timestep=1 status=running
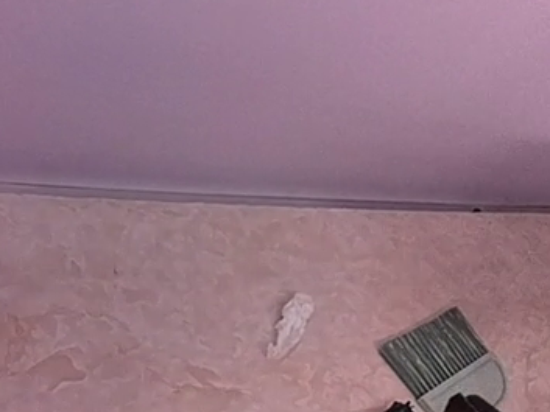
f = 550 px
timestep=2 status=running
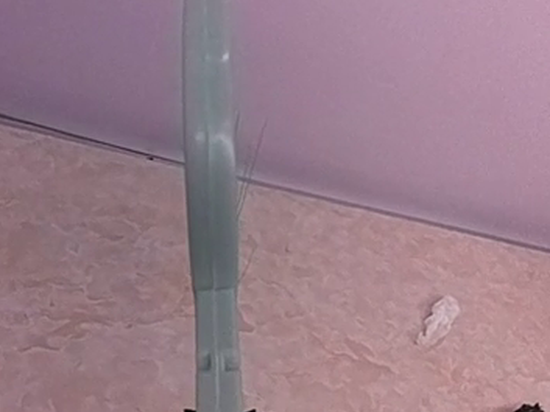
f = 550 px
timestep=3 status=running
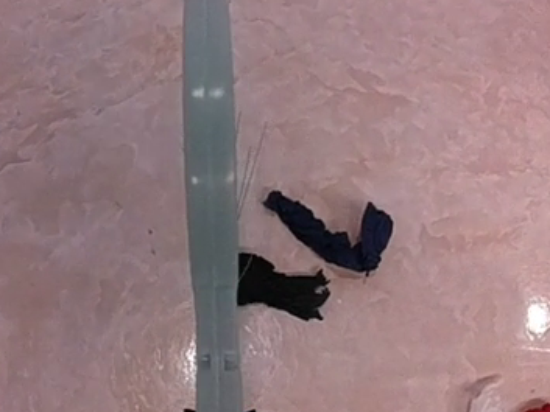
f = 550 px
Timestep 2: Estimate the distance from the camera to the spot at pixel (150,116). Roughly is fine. Looks like 57 cm.
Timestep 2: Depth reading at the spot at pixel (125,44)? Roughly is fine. 51 cm.
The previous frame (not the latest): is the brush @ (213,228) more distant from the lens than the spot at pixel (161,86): No
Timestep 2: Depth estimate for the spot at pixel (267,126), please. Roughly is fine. Approximately 58 cm.
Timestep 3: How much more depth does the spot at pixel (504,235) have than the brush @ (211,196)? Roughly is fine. 24 cm farther.
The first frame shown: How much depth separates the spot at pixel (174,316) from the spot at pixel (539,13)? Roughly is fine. 13 cm farther.
